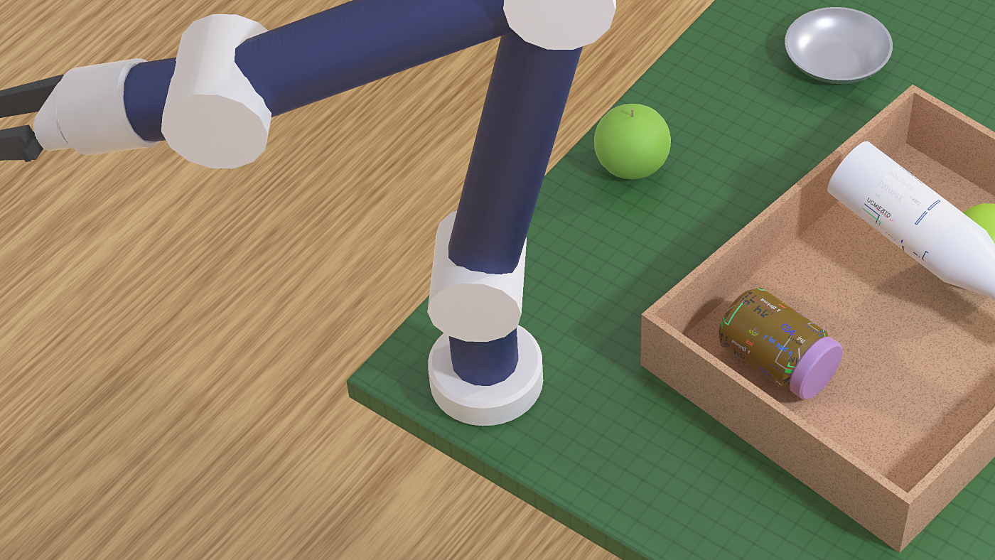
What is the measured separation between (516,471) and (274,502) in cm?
88.7

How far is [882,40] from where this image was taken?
6.769 feet

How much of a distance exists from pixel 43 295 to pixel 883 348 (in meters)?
1.429

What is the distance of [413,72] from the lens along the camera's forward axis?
3.086 meters

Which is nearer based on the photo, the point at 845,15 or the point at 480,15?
the point at 480,15

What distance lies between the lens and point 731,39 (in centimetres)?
210.0

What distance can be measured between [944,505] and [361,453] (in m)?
1.080

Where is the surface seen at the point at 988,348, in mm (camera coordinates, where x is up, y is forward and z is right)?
(-64, 1813, 456)

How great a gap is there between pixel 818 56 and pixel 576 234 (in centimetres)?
35.4

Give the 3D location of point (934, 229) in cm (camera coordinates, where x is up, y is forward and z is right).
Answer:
(4.5, 176.6, 39.5)

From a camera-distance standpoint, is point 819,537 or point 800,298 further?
point 800,298

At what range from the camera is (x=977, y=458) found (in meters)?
1.700

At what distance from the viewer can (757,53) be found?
2.084 meters

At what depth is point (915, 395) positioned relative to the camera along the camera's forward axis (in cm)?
178.2

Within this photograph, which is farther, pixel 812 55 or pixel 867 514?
pixel 812 55

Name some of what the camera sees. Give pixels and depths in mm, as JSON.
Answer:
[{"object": "jar", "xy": [780, 343], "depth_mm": 1751}]

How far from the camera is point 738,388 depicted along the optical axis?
1.717 meters

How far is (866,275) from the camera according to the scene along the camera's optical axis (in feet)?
6.155
